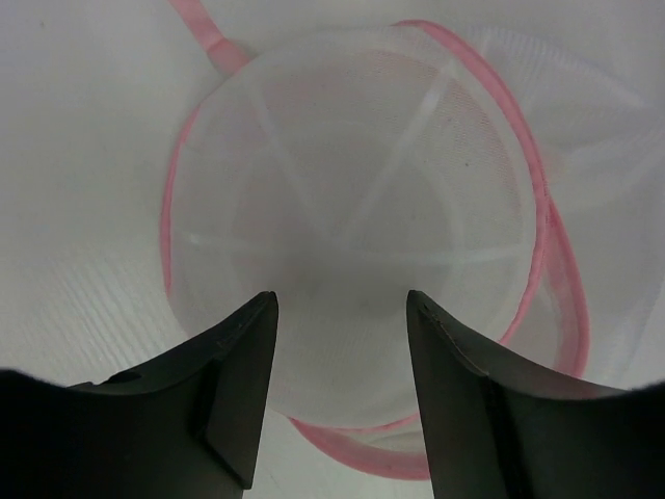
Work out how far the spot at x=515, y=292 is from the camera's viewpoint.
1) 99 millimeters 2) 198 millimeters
2
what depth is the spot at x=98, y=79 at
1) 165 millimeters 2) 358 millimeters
1
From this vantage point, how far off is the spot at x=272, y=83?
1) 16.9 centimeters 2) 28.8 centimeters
1
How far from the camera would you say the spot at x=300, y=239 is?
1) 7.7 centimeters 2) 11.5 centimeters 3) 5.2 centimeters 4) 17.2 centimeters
4
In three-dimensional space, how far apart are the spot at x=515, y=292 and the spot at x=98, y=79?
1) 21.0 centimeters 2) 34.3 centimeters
1
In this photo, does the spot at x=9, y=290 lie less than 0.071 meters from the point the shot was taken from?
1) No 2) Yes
1
